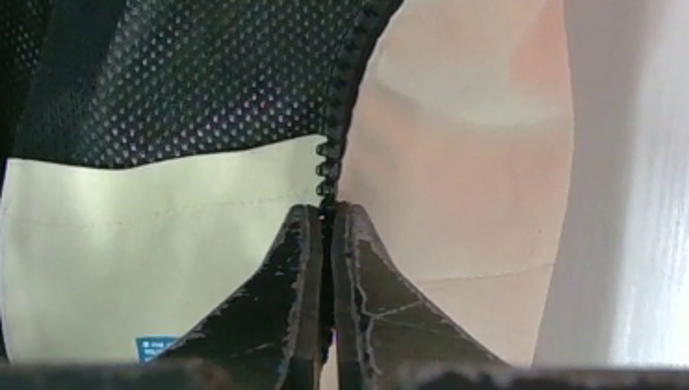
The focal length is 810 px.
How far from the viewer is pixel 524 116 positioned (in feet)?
0.597

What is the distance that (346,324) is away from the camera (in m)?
0.093

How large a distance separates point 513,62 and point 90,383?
6.00 inches

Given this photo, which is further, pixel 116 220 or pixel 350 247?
pixel 116 220

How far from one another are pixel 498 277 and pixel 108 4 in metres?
0.112

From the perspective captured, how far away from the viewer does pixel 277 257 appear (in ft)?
0.375

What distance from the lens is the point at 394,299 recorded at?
0.318 ft

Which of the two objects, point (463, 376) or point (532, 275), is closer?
point (463, 376)

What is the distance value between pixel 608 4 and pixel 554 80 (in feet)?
0.175

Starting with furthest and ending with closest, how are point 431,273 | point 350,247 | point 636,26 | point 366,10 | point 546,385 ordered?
point 636,26 → point 431,273 → point 366,10 → point 350,247 → point 546,385

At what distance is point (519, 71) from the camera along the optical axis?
176 millimetres

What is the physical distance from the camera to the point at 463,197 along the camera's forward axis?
184 millimetres

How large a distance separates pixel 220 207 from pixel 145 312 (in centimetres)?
3.4

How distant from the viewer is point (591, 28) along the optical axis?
8.75 inches

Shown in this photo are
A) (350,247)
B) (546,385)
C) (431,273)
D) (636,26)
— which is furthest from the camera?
(636,26)

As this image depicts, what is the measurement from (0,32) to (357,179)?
11.7cm

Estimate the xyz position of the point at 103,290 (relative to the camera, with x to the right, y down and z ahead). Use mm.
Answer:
(-58, 23, 196)

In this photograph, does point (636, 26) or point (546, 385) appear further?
point (636, 26)

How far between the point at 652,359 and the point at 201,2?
0.161 meters

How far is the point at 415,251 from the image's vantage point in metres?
0.182

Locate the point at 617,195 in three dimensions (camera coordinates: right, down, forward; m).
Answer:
(0.077, 0.000, 0.228)

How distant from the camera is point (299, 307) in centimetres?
9.6

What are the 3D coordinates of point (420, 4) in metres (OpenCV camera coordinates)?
(0.016, -0.039, 0.162)
